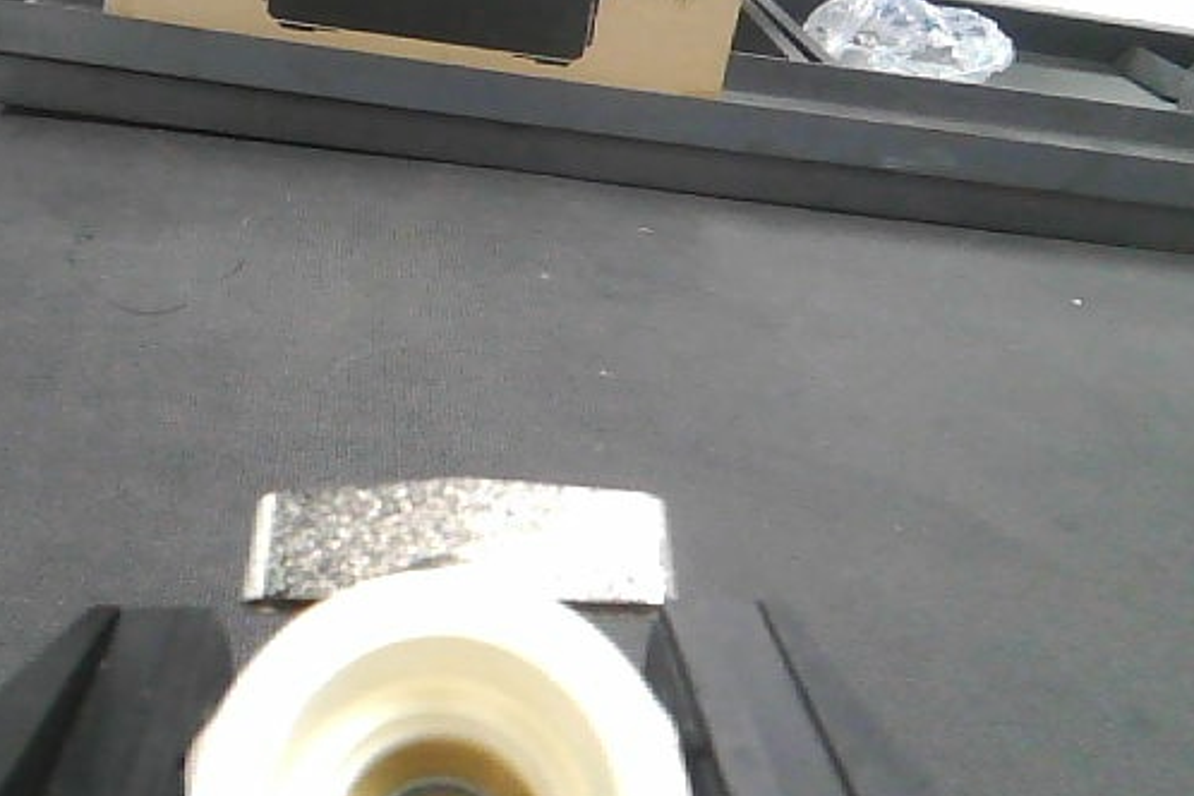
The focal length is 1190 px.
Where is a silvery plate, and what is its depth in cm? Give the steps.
Position in the image: (459, 545)
Endpoints: (253, 538), (668, 543)
Span in the image = sqrt((668 - 253)^2 + (543 - 538)^2) = 415 px
Actual span: about 4.7 cm
Depth = focal length * actual span / span in the image = 1190 * 4.7 / 415 = 13.5 cm
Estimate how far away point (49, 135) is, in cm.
87.4
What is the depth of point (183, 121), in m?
0.913
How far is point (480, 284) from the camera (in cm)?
77.0
